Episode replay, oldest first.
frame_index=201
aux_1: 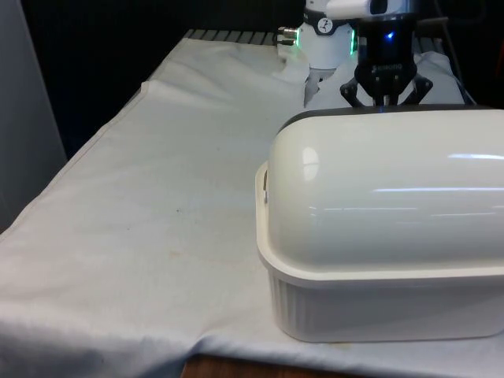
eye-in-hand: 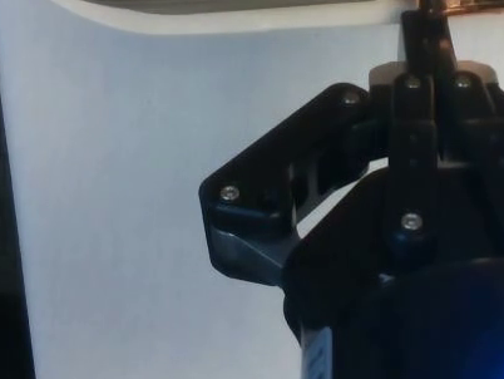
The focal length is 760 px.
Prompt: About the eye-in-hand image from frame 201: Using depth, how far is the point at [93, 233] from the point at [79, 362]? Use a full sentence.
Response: Measured point to point, the point at [93, 233] and the point at [79, 362] are 0.109 m apart.

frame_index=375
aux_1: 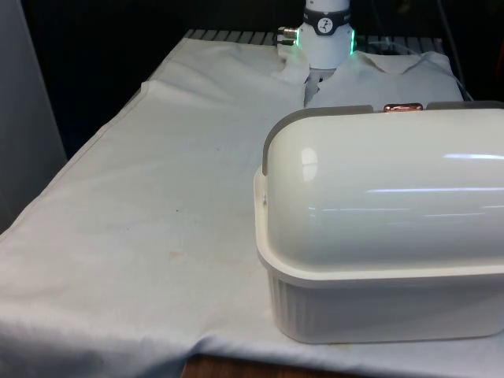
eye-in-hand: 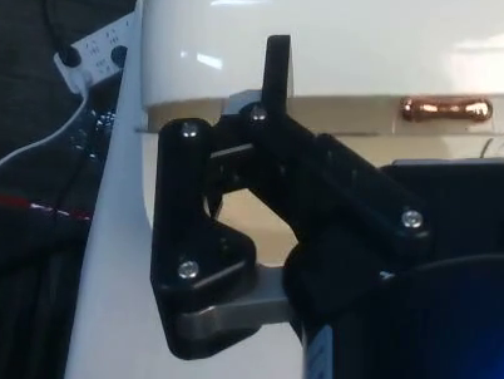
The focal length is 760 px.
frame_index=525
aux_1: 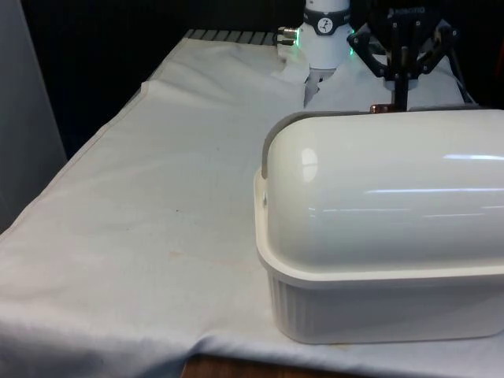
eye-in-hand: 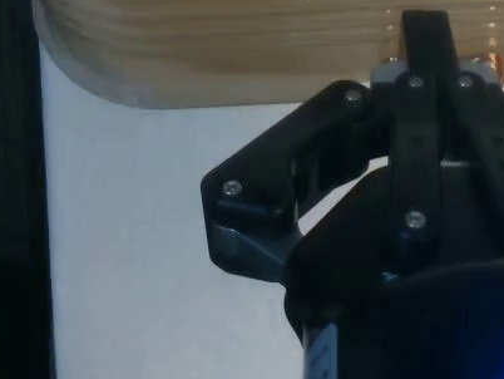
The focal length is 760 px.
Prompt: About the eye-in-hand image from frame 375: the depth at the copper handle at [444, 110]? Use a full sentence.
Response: Seen from the camera, the copper handle at [444, 110] lies at a depth of 0.354 m.

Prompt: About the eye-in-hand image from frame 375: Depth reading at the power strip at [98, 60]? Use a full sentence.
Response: The image puts the power strip at [98, 60] at a depth of 1.432 m.

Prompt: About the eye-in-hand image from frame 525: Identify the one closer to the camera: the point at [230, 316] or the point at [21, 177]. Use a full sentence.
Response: Out of the point at [230, 316] and the point at [21, 177], closest to the camera is the point at [230, 316].

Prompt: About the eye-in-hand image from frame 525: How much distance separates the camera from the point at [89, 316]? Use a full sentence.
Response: The range from the camera to the point at [89, 316] is 0.672 m.

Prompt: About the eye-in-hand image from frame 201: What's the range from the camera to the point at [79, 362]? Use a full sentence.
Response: Measured from the camera, the point at [79, 362] is 0.555 m away.

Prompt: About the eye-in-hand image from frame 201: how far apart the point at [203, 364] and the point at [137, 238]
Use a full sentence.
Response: The point at [203, 364] and the point at [137, 238] are 0.105 m apart.

